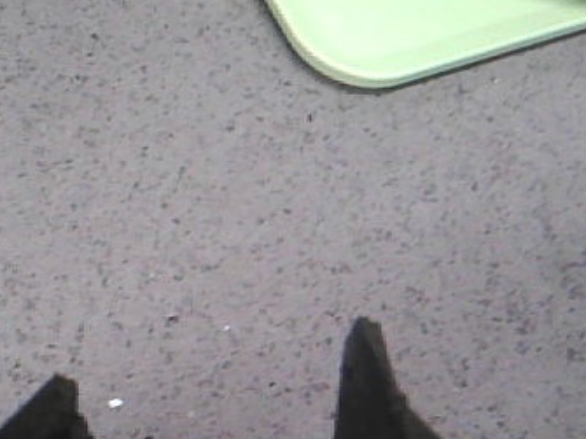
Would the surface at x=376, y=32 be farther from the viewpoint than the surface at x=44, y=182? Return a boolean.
true
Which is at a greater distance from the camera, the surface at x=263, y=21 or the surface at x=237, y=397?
the surface at x=263, y=21
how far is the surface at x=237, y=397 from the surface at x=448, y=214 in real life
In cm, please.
11.1 cm
